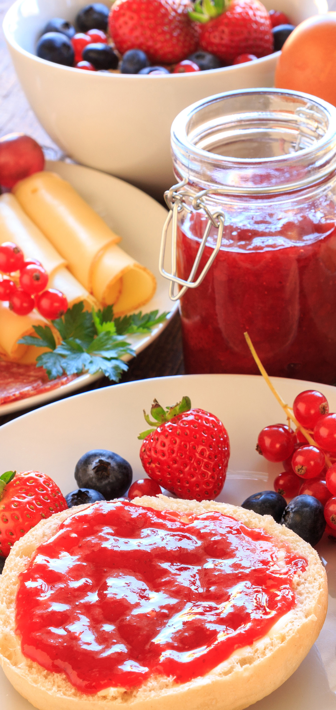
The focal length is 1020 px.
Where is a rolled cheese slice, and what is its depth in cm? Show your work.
Location: (86, 242)
Edge pixels: (26, 178), (141, 304)
Size in the image = sqrt((141 - 26)**2 + (304 - 178)**2) = 171 px
Physical size ~ 6.7 cm
Distance = focal length * physical size / size in the image = 1020 * 6.7 / 171 = 40.0 cm
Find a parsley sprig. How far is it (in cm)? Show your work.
Location: (89, 341)
Edge pixels: (20, 342), (166, 317)
Size in the image = sqrt((166 - 20)**2 + (342 - 317)**2) = 148 px
Physical size ~ 5.2 cm
Distance = focal length * physical size / size in the image = 1020 * 5.2 / 148 = 35.8 cm
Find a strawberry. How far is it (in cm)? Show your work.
Location: (186, 451)
Edge pixels: (155, 400), (212, 499)
Size in the image = sqrt((212 - 155)**2 + (499 - 400)**2) = 114 px
Physical size ~ 3.4 cm
Distance = focal length * physical size / size in the image = 1020 * 3.4 / 114 = 30.4 cm
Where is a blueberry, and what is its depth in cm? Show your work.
Location: (103, 473)
Edge pixels: (76, 463), (130, 483)
Size in the image = sqrt((130 - 76)**2 + (483 - 463)**2) = 58 px
Physical size ~ 1.8 cm
Distance = focal length * physical size / size in the image = 1020 * 1.8 / 58 = 31.7 cm
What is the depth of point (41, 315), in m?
0.37
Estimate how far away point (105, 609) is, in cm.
26.1
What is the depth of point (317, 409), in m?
0.30
